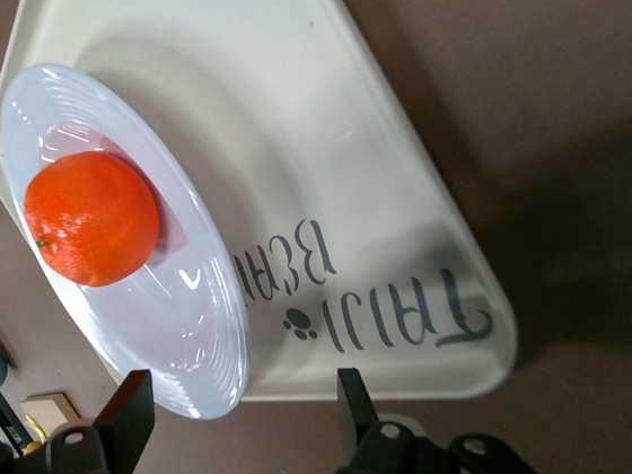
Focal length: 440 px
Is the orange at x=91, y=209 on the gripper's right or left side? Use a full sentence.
To bring the tool in line with the orange at x=91, y=209, nudge it left.
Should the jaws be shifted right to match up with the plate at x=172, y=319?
No.
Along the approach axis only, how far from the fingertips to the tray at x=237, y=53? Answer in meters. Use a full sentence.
The approach-axis offset between the TCP and the tray at x=237, y=53 is 0.028m.
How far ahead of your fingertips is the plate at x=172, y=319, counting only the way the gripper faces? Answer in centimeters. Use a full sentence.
The approach-axis offset between the TCP and the plate at x=172, y=319 is 13.2cm.
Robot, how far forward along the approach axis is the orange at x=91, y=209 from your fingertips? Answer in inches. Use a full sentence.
The forward distance from the fingertips along the gripper's axis to the orange at x=91, y=209 is 2.7in.
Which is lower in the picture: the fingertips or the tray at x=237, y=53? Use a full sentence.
The fingertips are lower in the picture.
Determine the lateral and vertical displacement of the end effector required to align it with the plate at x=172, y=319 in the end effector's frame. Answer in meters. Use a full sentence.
To center the plate at x=172, y=319 on the tool axis, the gripper moves 0.057m to the left and 0.020m down.
